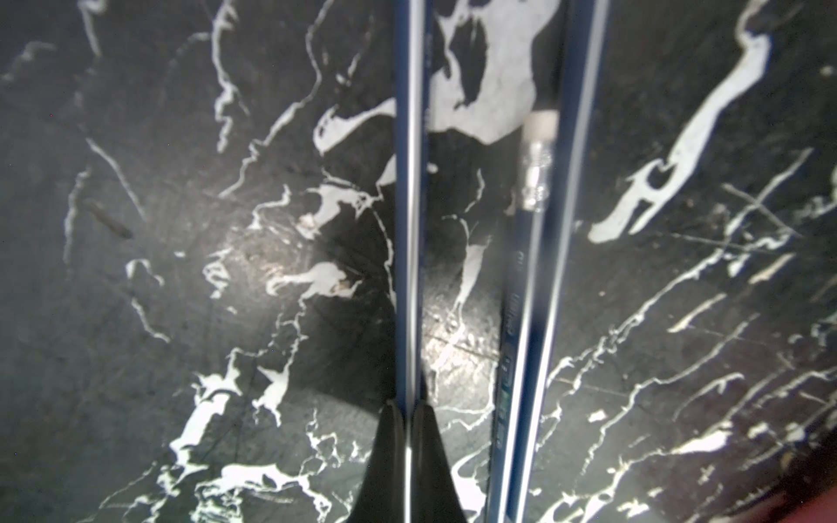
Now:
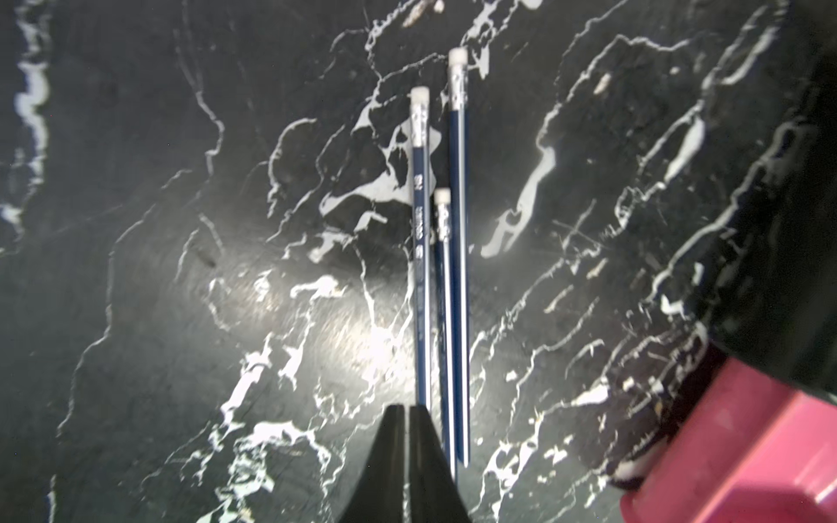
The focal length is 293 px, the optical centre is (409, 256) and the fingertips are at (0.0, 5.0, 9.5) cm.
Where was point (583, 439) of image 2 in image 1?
[675, 492]
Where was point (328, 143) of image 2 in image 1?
out of view
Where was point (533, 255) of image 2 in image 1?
[676, 243]
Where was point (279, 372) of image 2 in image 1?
[254, 402]
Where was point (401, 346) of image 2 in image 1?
[441, 372]
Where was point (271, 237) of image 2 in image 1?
[227, 189]
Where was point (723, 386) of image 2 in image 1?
out of view
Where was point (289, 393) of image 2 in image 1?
[271, 429]
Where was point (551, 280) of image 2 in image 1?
[693, 285]
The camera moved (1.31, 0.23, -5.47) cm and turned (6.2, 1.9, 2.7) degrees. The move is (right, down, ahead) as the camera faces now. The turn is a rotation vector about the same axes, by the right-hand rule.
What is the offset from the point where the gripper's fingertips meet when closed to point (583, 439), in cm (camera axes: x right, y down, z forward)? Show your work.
In image 1: (675, 492)
Lens distortion: small
With the camera's turn undone = (675, 492) rotated by (-6.2, -1.9, -2.7) degrees = (694, 527)
Shift in x = 694 - 583 = 111 px
Pixels from centre = 694 - 409 = 285 px
Depth = (focal length * move right - pixels from centre * move ahead) / shift = (293 * 1.31 - 285 * (-5.47)) / 111 = (383.83 - (-1558.95)) / 111 = 1942.78 / 111 = 17.5 cm
Right of the camera ~ 10.4 cm
Down from the camera ~ 10.3 cm
From the fingertips = (right, down, depth) - fingertips = (10.4, 10.3, 17.5) - (0.0, 5.0, 9.5) = (10.4, 5.3, 8.0) cm
Would the fingertips close on that exact spot? no
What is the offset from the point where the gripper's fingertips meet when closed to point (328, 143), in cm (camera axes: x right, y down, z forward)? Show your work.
In image 1: out of view, so can't triangulate
Depth by eye ~ 11.3 cm
Right of the camera ~ -3.1 cm
Down from the camera ~ -4.1 cm
From the fingertips = (right, down, depth) - fingertips = (-3.1, -4.1, 11.3) - (0.0, 5.0, 9.5) = (-3.1, -9.1, 1.8) cm
Would the fingertips close on that exact spot? no
